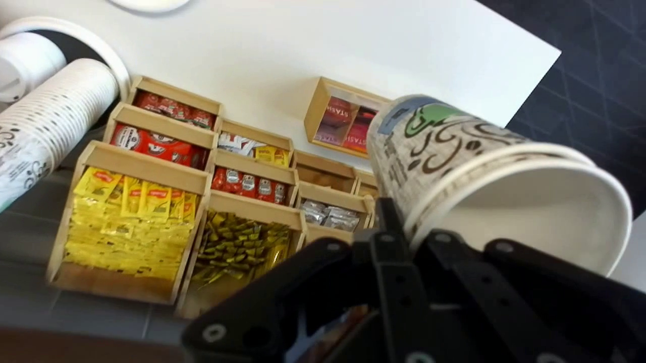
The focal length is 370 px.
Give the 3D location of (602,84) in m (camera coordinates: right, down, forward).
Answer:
(1.364, -0.486, 1.831)

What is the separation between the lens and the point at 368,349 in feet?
0.270

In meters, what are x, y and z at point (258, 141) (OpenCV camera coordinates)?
(-0.144, -0.088, 0.786)

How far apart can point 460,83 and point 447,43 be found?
10.1 cm

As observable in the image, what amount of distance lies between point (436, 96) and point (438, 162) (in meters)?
0.741

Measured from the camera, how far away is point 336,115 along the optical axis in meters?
0.741

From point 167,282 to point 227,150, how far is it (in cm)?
27.7

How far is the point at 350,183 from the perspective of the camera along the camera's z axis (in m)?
0.908

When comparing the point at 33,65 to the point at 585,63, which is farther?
the point at 585,63

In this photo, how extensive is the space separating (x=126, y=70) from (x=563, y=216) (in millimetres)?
758

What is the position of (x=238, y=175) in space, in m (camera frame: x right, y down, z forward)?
(-0.159, -0.013, 0.673)

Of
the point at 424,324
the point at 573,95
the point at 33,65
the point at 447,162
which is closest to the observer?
the point at 424,324

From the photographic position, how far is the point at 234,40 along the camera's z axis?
0.704 m

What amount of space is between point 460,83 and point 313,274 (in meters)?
0.816

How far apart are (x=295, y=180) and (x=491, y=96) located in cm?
49.5

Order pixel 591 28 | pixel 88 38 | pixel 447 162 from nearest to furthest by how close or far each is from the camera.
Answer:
pixel 447 162
pixel 88 38
pixel 591 28

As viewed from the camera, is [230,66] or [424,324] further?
[230,66]

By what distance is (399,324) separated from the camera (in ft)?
0.259

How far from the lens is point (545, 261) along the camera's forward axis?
11.3 centimetres

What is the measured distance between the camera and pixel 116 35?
67.1 cm

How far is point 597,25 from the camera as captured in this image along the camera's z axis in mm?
1653

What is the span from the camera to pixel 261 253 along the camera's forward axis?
1.991 ft

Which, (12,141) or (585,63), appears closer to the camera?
(12,141)
